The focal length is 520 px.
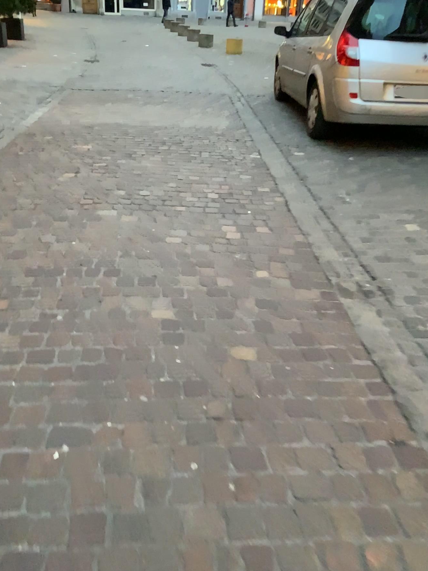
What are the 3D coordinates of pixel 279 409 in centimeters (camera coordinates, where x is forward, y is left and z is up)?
(187, -24, -45)

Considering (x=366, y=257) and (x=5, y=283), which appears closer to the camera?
(x=5, y=283)

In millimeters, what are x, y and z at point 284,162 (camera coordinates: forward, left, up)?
(4819, -664, 1156)

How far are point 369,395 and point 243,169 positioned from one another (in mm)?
2977

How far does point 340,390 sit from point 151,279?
1170 millimetres

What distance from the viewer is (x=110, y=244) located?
3.07 m

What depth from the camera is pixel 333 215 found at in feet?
12.0

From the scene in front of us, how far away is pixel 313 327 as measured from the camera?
238 cm

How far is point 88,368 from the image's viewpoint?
204 cm

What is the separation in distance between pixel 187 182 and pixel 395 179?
1.81 m

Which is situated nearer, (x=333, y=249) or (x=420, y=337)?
(x=420, y=337)

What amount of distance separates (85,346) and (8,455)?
61 cm

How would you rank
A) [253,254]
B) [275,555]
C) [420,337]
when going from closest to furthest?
[275,555] → [420,337] → [253,254]

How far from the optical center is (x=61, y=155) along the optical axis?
15.8 ft

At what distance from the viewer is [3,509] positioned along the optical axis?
4.83 ft

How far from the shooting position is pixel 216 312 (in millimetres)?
2448

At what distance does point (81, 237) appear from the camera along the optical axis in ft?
10.3

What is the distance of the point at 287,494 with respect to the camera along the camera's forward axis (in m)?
1.55

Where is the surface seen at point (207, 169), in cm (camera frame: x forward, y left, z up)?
(451, 6, 102)

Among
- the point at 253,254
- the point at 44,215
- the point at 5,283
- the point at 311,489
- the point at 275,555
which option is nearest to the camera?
the point at 275,555

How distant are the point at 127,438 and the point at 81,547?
0.39 metres

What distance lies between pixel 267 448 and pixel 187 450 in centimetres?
26

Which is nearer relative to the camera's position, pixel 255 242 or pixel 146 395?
pixel 146 395
